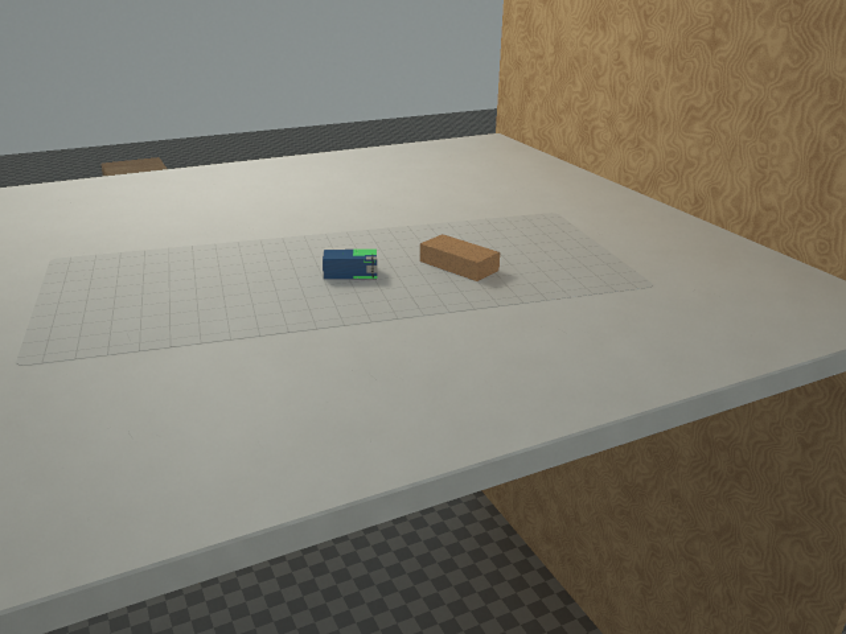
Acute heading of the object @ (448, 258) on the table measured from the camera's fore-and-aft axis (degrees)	50
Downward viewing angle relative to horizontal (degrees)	27
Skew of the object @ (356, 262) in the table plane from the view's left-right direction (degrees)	4
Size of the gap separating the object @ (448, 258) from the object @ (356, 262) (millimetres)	57
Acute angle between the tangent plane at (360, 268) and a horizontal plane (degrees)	90
